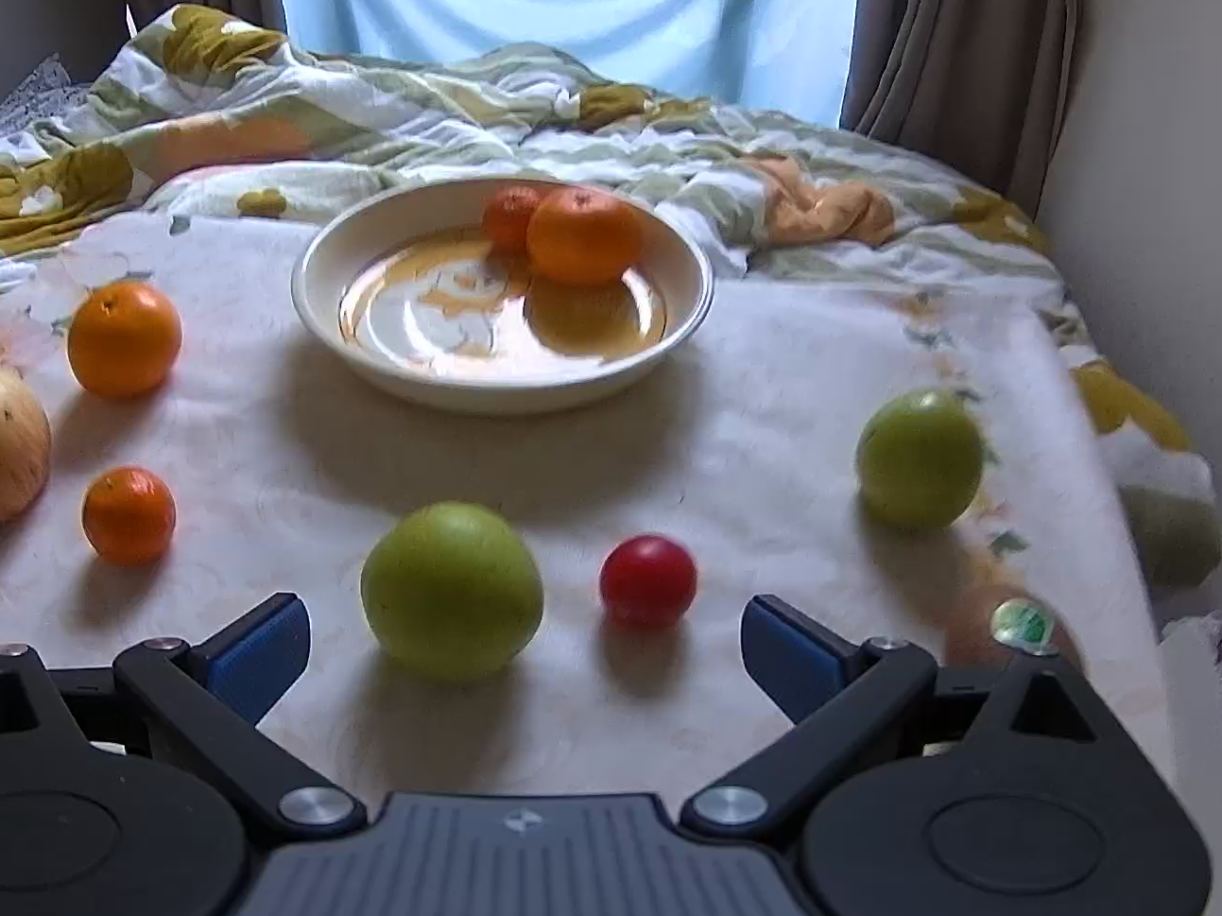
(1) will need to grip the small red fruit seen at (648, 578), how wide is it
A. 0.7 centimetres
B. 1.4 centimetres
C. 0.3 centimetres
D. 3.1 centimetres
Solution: D.
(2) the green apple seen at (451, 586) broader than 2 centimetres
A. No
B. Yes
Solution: B.
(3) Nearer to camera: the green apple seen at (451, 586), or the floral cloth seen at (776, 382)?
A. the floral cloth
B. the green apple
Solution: B.
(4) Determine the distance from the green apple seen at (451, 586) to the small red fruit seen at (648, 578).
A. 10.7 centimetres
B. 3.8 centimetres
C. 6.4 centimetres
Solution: C.
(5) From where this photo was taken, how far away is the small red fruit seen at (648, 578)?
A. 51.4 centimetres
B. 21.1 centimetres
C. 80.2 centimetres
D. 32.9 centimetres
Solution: B.
